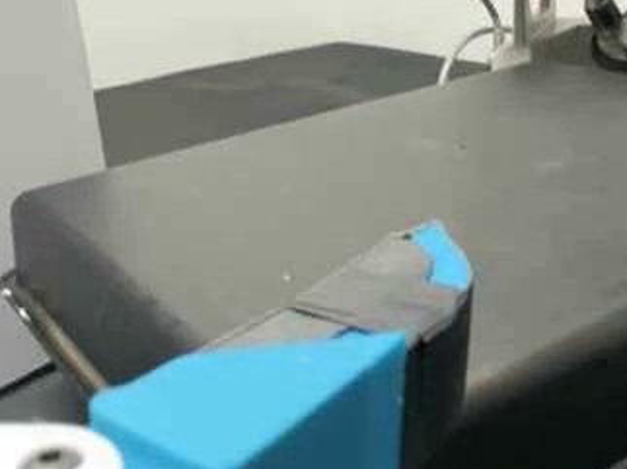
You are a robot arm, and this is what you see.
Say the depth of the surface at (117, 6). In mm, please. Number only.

1188

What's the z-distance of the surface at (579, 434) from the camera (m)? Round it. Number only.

0.25

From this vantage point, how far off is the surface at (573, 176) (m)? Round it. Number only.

0.37

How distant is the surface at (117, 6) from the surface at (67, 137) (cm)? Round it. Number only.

77

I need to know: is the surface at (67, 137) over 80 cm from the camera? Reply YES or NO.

NO.

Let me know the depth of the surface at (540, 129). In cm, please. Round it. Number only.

44

